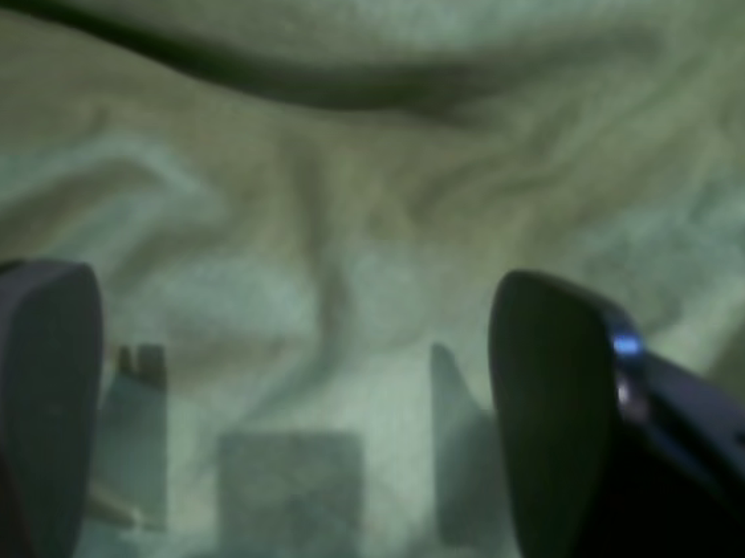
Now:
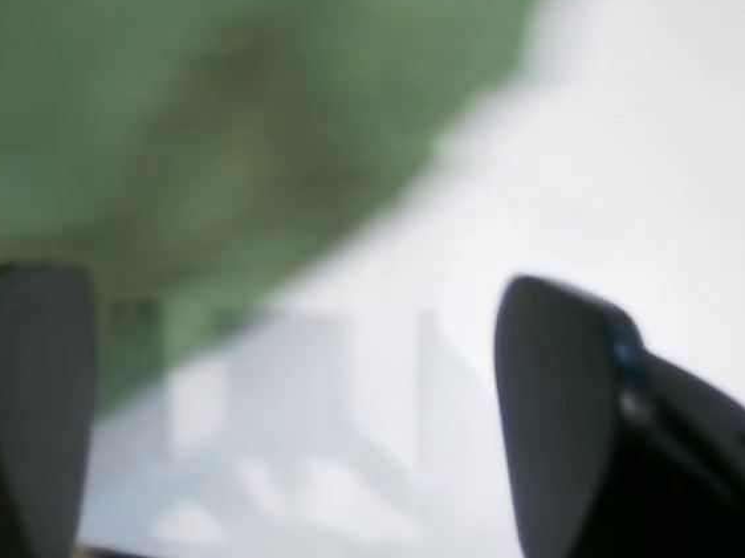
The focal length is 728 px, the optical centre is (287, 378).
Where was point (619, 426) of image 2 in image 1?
on the gripper
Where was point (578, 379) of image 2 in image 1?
on the gripper
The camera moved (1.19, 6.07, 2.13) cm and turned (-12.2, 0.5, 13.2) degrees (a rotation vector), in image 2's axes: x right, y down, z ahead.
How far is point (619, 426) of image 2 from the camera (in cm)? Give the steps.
Match in image 1: it moves with the camera, so can't triangulate
Depth ~ 7.4 cm
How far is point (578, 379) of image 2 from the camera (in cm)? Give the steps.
Match in image 1: it moves with the camera, so can't triangulate
Depth ~ 8.3 cm
